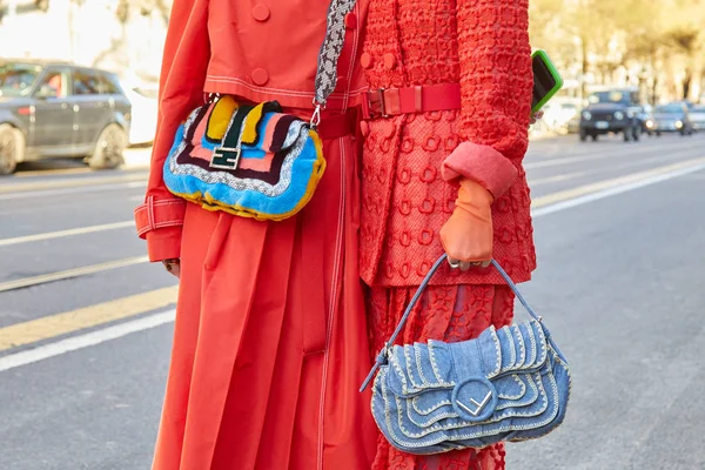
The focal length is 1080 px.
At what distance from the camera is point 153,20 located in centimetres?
2961

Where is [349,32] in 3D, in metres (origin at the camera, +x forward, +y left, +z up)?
(2.27, 0.01, 0.43)

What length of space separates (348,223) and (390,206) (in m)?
0.13

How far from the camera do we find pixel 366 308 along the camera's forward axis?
7.55 feet

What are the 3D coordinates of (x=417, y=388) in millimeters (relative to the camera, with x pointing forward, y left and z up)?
(2021, -122, -287)

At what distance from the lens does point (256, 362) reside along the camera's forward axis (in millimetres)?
2250

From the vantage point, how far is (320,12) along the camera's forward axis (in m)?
2.27

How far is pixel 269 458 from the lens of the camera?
2258 millimetres

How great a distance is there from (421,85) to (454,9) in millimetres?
163

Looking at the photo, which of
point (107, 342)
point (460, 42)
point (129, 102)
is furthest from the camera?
point (129, 102)

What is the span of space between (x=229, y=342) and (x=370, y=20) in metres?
0.73

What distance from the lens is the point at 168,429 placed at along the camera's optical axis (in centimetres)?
229

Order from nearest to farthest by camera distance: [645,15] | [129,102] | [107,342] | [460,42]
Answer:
[460,42] < [107,342] < [129,102] < [645,15]

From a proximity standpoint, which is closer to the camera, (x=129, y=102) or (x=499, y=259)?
(x=499, y=259)

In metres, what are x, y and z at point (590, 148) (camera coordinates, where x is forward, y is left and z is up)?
(28.94, -6.37, 2.31)

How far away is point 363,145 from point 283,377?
1.72ft

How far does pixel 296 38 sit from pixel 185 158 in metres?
0.35

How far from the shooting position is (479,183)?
2031 mm

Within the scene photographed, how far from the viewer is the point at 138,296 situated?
21.7 feet

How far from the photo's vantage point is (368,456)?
2.22 metres

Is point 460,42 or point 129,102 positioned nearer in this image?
point 460,42

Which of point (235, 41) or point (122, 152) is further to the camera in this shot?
point (122, 152)

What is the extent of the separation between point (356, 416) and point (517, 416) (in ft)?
1.18
